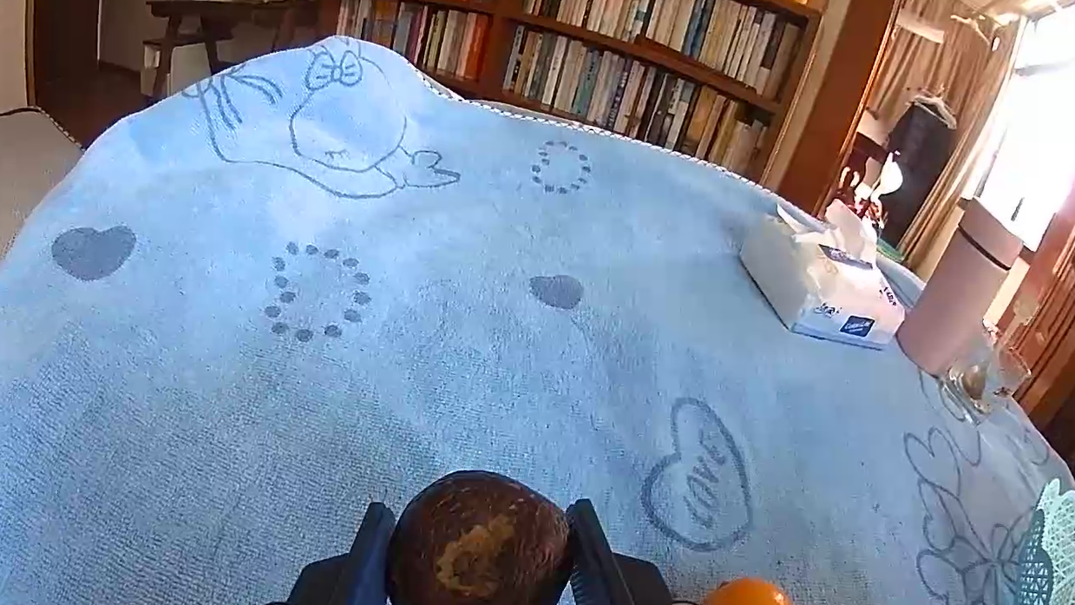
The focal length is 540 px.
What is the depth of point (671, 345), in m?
0.27
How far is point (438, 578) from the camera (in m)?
0.10
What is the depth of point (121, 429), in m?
0.14
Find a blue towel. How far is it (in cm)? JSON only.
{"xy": [311, 397], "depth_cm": 19.2}
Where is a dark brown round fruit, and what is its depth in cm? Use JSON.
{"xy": [479, 560], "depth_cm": 10.3}
